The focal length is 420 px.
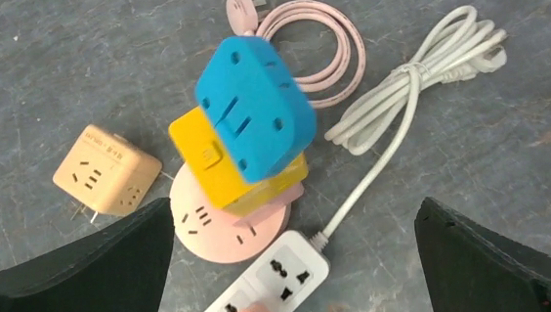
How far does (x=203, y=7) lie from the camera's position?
426mm

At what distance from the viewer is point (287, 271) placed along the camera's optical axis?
1.090 feet

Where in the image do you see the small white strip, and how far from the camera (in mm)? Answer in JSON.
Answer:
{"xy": [280, 276], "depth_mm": 332}

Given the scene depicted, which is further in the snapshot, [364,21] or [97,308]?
[364,21]

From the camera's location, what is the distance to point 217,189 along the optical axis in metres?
0.233

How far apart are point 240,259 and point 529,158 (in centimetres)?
25.9

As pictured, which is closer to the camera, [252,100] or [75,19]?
[252,100]

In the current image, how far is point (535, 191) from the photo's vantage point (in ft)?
1.126

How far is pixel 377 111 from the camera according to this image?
1.126 ft

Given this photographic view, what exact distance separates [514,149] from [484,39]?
97 millimetres

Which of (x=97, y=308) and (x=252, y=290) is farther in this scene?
(x=252, y=290)

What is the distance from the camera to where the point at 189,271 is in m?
0.376

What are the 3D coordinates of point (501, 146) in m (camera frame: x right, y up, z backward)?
(0.197, 0.008, -0.355)

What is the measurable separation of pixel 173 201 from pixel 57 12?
25.4 centimetres

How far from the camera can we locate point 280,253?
0.335 metres

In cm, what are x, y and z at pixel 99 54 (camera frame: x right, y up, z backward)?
(-17.6, 10.2, -43.4)

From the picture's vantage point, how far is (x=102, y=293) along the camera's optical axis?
3.78 inches

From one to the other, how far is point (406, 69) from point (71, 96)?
322 millimetres
